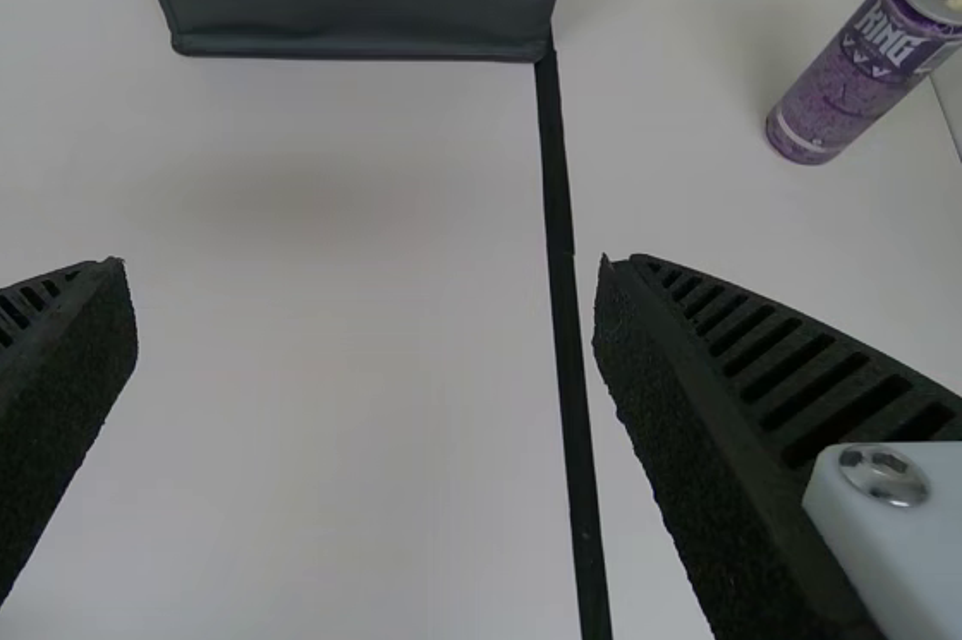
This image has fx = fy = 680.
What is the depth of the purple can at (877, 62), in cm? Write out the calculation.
Real size ≈ 5.5 cm
Edges: (840, 30), (909, 90)
Size in pixels = √((909 − 840)² + (90 − 30)²) = 91 px
Distance from the camera = focal length × real size / size in pixels = 680 × 5.5 / 91 = 41.1 cm
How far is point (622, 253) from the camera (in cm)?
46.9
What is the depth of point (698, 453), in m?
0.08
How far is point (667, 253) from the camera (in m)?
0.47
